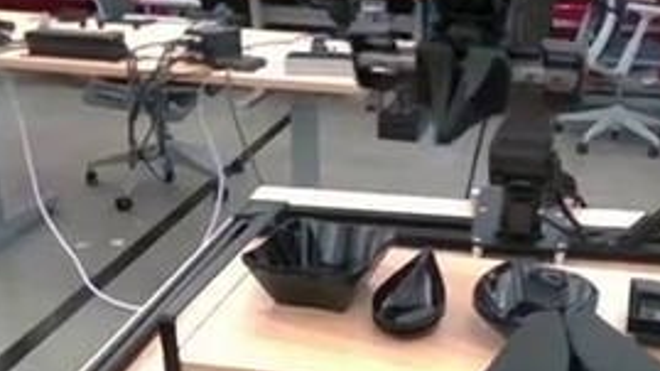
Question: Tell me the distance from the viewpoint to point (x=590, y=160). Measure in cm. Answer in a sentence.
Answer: Looking through the camera, point (x=590, y=160) is about 373.3 centimeters away.

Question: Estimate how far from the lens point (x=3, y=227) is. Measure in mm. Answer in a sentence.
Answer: The depth of point (x=3, y=227) is 3008 millimeters.

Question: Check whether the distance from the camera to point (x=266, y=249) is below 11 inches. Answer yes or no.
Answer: no

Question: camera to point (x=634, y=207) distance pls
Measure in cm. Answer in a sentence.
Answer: From the viewpoint of this photo, point (x=634, y=207) is 317.4 centimeters away.

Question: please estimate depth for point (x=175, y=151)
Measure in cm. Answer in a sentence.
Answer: The estimated depth of point (x=175, y=151) from the camera is 344.8 centimeters.

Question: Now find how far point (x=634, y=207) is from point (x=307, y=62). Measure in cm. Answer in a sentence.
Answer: Point (x=307, y=62) and point (x=634, y=207) are 168.5 centimeters apart.

